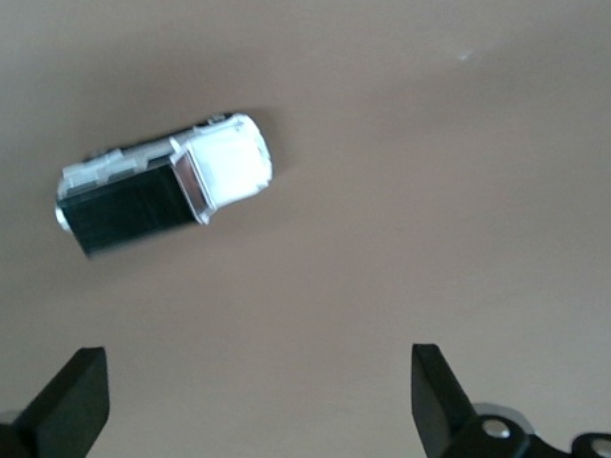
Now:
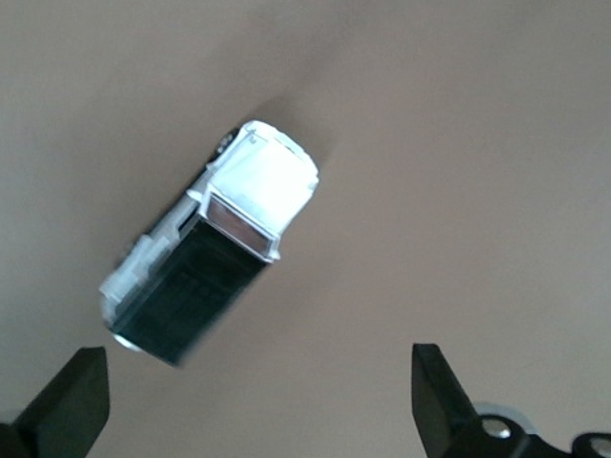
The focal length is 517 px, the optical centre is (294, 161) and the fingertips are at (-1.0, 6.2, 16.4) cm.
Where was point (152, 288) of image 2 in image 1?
[105, 191]
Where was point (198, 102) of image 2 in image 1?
[215, 79]
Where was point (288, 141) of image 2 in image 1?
[262, 145]
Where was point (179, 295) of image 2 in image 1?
[122, 207]
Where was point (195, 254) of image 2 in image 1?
[151, 185]
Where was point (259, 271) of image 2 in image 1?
[188, 223]
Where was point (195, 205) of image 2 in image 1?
[170, 151]
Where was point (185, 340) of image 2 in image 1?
[107, 241]
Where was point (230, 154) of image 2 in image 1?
[216, 130]
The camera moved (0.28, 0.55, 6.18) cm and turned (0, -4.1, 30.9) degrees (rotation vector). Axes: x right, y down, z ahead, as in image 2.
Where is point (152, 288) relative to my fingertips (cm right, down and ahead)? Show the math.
Match in image 1: (105, 191)
Lens distortion: small
Corrected for the turn = (105, 191) rotated by (0, 4.1, -30.9) degrees = (185, 272)
Shift in x = 185 − 152 = 33 px
Pixels from centre = 185 − 294 = -109 px
Depth = (focal length × move right − pixels from centre × move ahead) ÷ shift = (517 × 0.28 − (-109) × 6.18) ÷ 33 = (144.76 − (-673.62)) ÷ 33 = 818.38 ÷ 33 = 24.8 cm
Right of the camera = (x − centre x) × depth ÷ focal length = (152 − 294) × 24.8 ÷ 517 = -6.8 cm
Down from the camera = (y − centre y) × depth ÷ focal length = (288 − 161) × 24.8 ÷ 517 = 6.1 cm
Offset = (right, down, depth) − fingertips = (-6.8, 6.1, 24.8) − (-1.0, 6.2, 16.4) = (-5.8, -0.1, 8.4) cm
Between the fingers? no
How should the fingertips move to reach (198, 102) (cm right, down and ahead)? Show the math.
Match in image 1: (215, 79)
Lens distortion: small
Corrected for the turn = (215, 79) rotated by (0, 4.1, -30.9) degrees = (220, 122)
Shift in x = 220 − 198 = 22 px
Pixels from centre = 220 − 294 = -74 px
Depth = (focal length × move right − pixels from centre × move ahead) ÷ shift = (517 × 0.28 − (-74) × 6.18) ÷ 22 = (144.76 − (-457.32)) ÷ 22 = 602.08 ÷ 22 = 27.4 cm
Right of the camera = (x − centre x) × depth ÷ focal length = (198 − 294) × 27.4 ÷ 517 = -5.1 cm
Down from the camera = (y − centre y) × depth ÷ focal length = (102 − 161) × 27.4 ÷ 517 = -3.1 cm
Offset = (right, down, depth) − fingertips = (-5.1, -3.1, 27.4) − (-1.0, 6.2, 16.4) = (-4.1, -9.3, 11.0) cm
Between the fingers? no
